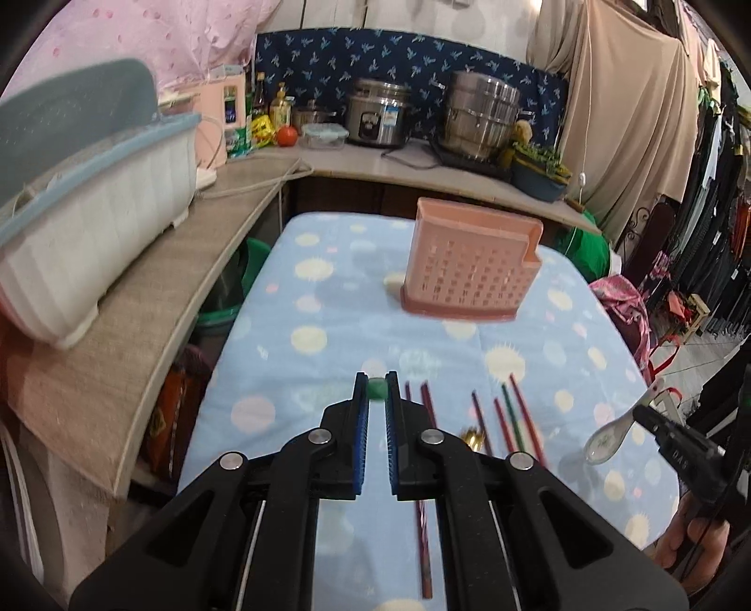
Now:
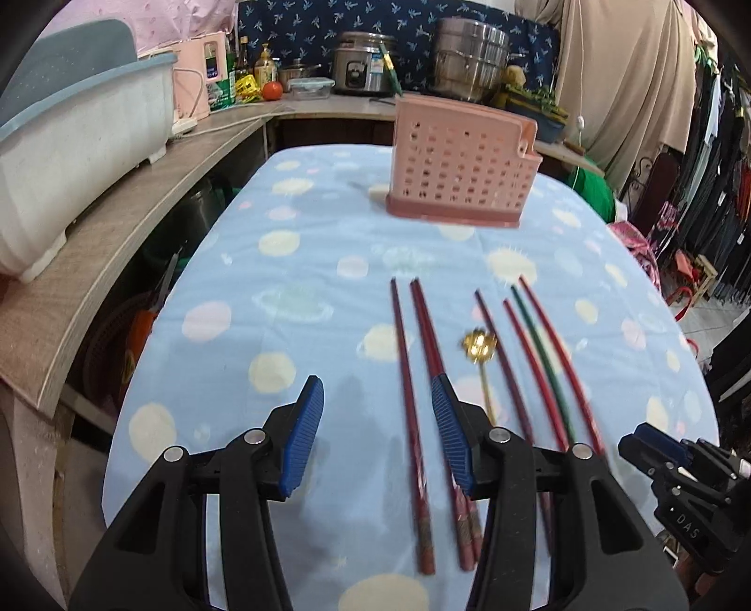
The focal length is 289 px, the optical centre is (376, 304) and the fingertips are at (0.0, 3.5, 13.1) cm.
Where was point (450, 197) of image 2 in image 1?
[459, 299]
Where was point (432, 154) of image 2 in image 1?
[447, 266]
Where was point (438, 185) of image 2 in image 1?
[449, 290]
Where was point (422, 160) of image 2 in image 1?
[438, 269]
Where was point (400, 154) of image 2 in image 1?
[418, 263]
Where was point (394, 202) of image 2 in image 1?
[409, 301]
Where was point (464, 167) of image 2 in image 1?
[473, 276]
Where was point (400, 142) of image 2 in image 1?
[419, 253]
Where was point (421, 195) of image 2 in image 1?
[434, 298]
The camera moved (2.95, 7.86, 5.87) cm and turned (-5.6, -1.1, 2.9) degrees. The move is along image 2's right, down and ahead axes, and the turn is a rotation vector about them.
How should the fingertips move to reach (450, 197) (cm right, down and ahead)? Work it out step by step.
In image 1: (459, 299)
Lens distortion: too large to triangulate
Depth by eye ≈ 32.4 cm
Right of the camera ≈ 9.0 cm
Down from the camera ≈ -13.0 cm
From the fingertips = (right, down, depth) − fingertips = (9.0, -13.0, 32.4) − (0.0, 3.5, 13.1) = (9.0, -16.5, 19.3) cm
Would the fingertips close on that exact spot? no
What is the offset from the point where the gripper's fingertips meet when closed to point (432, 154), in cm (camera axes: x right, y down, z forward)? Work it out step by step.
In image 1: (447, 266)
Lens distortion: too large to triangulate
Depth by eye ≈ 28.3 cm
Right of the camera ≈ 6.2 cm
Down from the camera ≈ -16.4 cm
From the fingertips = (right, down, depth) − fingertips = (6.2, -16.4, 28.3) − (0.0, 3.5, 13.1) = (6.2, -19.9, 15.2) cm
Would the fingertips close on that exact spot? no
